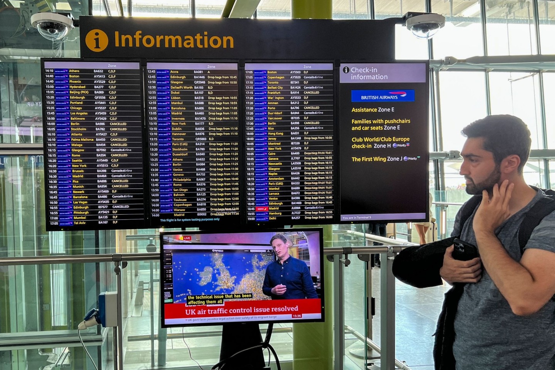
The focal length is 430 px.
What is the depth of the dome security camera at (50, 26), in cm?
227.1
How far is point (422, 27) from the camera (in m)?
2.293
